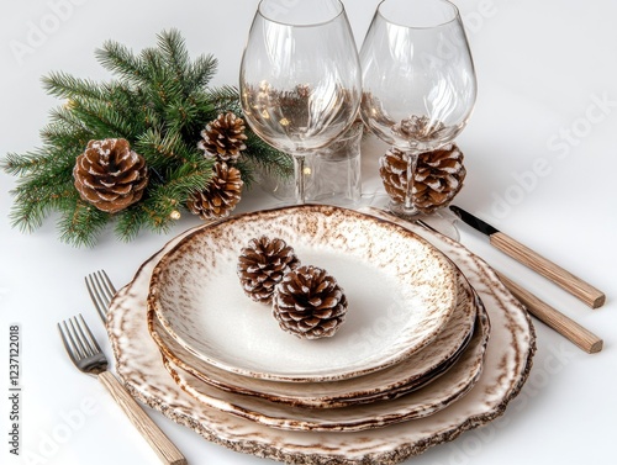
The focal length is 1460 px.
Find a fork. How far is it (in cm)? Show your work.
Position in the image: (99, 369)
Edges: (63, 321), (177, 464)
Span in the image = √((177 − 63)² + (464 − 321)²) = 183 px
Physical span ≈ 13.4 cm
Depth = focal length × physical span ÷ span in the image = 1460 × 13.4 ÷ 183 = 106.9 cm
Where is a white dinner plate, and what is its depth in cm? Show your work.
Position in the image: (318, 239)
Edges: (148, 299), (454, 291)
Span in the image = √((454 − 148)² + (299 − 291)²) = 306 px
Physical span ≈ 22.4 cm
Depth = focal length × physical span ÷ span in the image = 1460 × 22.4 ÷ 306 = 106.9 cm
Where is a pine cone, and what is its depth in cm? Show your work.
Position in the image: (426, 178)
Edges: (381, 178), (465, 174)
Span in the image = √((465 − 381)² + (178 − 174)²) = 84 px
Physical span ≈ 7.1 cm
Depth = focal length × physical span ÷ span in the image = 1460 × 7.1 ÷ 84 = 123.4 cm
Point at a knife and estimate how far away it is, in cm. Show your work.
Position in the image: (521, 296)
Edges: (365, 207), (600, 348)
Span in the image = √((600 − 365)² + (348 − 207)²) = 274 px
Physical span ≈ 20.5 cm
Depth = focal length × physical span ÷ span in the image = 1460 × 20.5 ÷ 274 = 109.2 cm
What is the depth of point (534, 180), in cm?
129.6
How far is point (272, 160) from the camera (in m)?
1.269
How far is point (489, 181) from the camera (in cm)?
130.0
